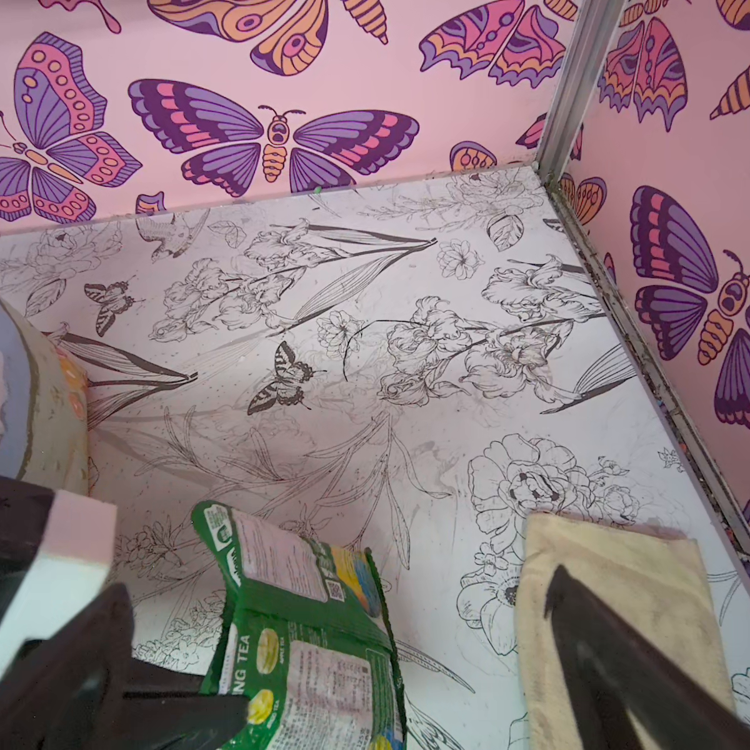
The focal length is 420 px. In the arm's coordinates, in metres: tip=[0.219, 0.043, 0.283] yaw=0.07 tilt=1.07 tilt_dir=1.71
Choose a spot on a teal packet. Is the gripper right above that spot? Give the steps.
Teal packet: at (307, 647)
Spot straight below the gripper: (378, 653)
Error right in the image ≈ -0.034 m
Error up in the image ≈ 0.000 m
Image right, in the arm's axes = (cos(yaw), sin(yaw)) = (cos(0.07), sin(0.07)) = (0.998, 0.070)
Image up, in the arm's axes = (-sin(yaw), cos(yaw)) = (-0.070, 0.998)
Move = error right · image right + error up · image up = -0.034 · (0.998, 0.070) + 0.000 · (-0.070, 0.998) = (-0.034, -0.002) m
Target = tip + move = (0.219, 0.043) + (-0.034, -0.002) = (0.185, 0.041) m
Length of the move = √((-0.034)² + (-0.002)²) = 0.034 m
Lined up (within 0.02 m)? 0.034 ≥ 0.02, so no
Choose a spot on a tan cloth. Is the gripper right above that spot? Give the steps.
Tan cloth: at (644, 574)
Spot straight below the gripper: (378, 653)
Error right in the image ≈ 0.201 m
Error up in the image ≈ 0.052 m
Image right, in the arm's axes = (cos(yaw), sin(yaw)) = (cos(0.07), sin(0.07)) = (0.998, 0.070)
Image up, in the arm's axes = (-sin(yaw), cos(yaw)) = (-0.070, 0.998)
Move = error right · image right + error up · image up = 0.201 · (0.998, 0.070) + 0.052 · (-0.070, 0.998) = (0.197, 0.066) m
Target = tip + move = (0.219, 0.043) + (0.197, 0.066) = (0.416, 0.109) m
Length of the move = √(0.197² + 0.066²) = 0.208 m
Lined up (within 0.02 m)? 0.208 ≥ 0.02, so no
